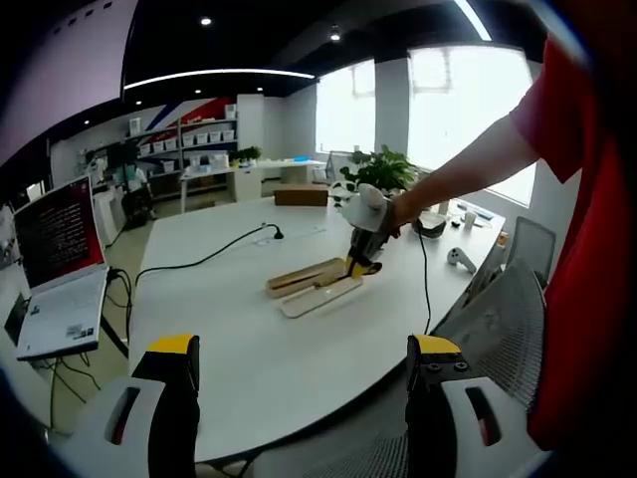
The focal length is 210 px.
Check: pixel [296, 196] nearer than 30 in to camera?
no

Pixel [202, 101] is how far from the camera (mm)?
4429 mm

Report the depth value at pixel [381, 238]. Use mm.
382 mm

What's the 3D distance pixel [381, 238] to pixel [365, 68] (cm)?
400.3 cm

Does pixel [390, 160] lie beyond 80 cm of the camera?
yes

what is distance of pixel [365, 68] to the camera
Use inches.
108.5 in

